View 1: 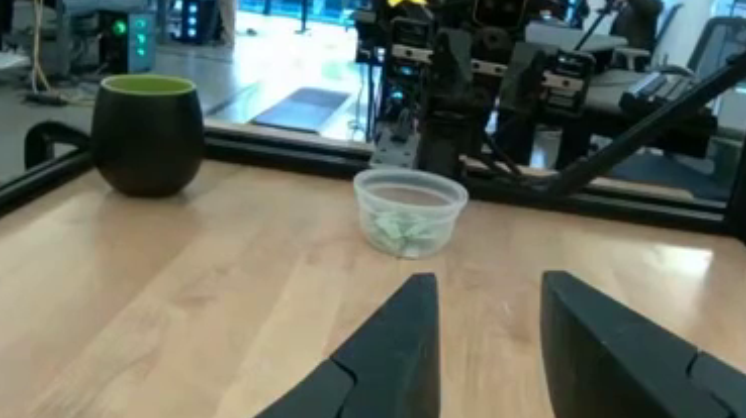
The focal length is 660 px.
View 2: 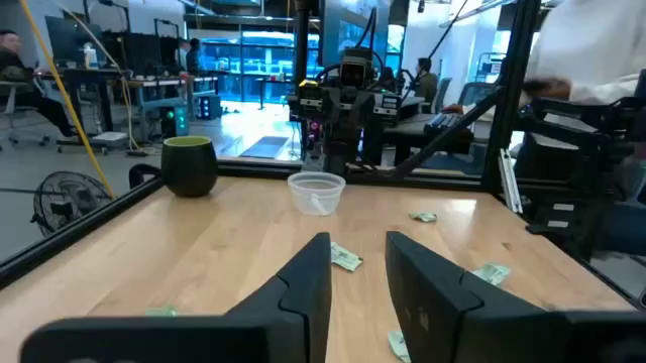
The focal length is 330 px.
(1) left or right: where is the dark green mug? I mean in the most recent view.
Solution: Left.
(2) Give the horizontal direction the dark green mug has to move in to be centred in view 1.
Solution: Right.
